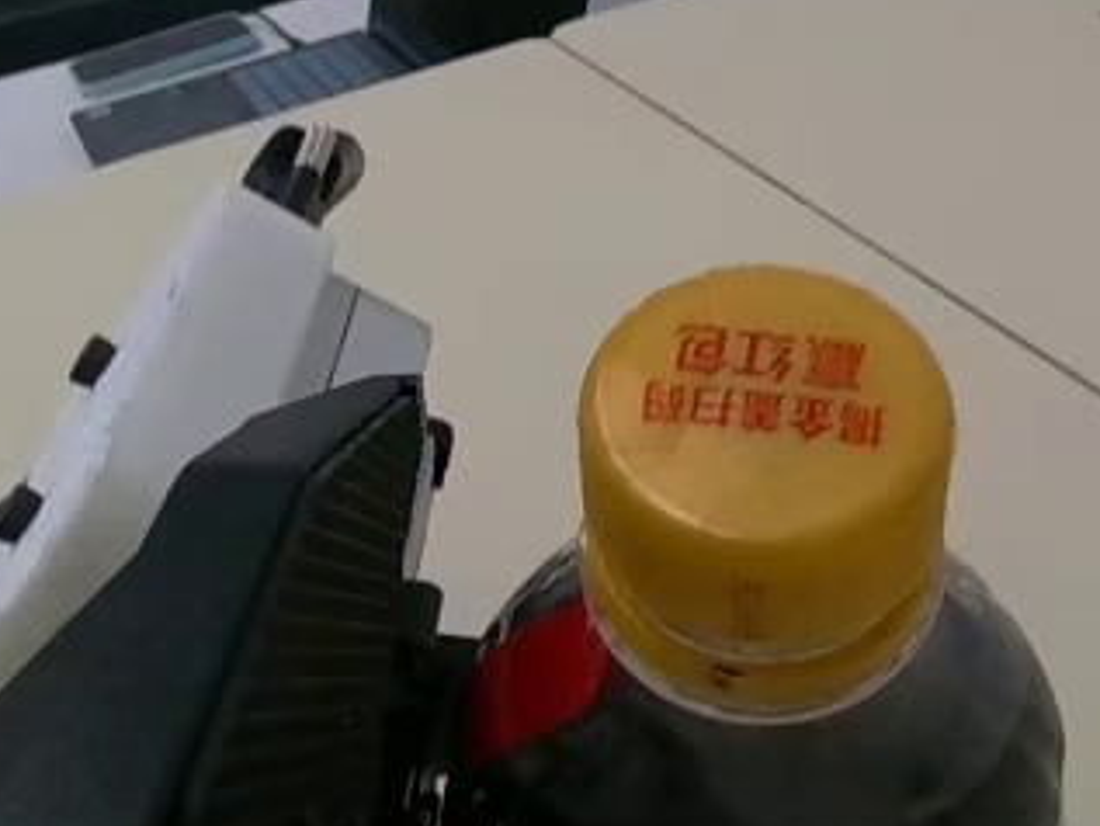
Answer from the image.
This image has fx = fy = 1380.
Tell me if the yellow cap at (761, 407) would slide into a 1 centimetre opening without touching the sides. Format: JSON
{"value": false}
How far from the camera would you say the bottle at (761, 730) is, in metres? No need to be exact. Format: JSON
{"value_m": 0.10}
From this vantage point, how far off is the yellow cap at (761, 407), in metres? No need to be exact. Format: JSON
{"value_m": 0.09}
